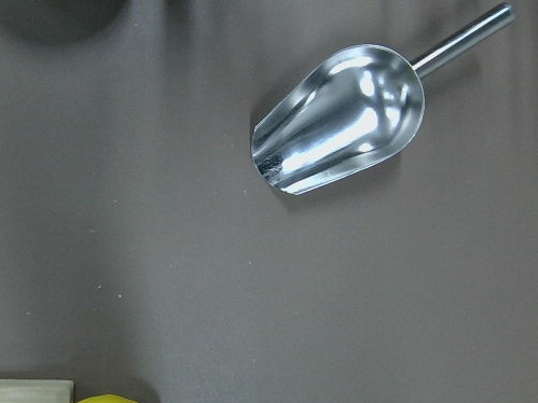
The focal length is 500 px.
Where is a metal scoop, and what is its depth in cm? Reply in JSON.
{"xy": [356, 110], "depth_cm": 42.1}
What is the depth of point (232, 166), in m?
0.443
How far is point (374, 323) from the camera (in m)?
0.448
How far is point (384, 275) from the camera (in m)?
0.449
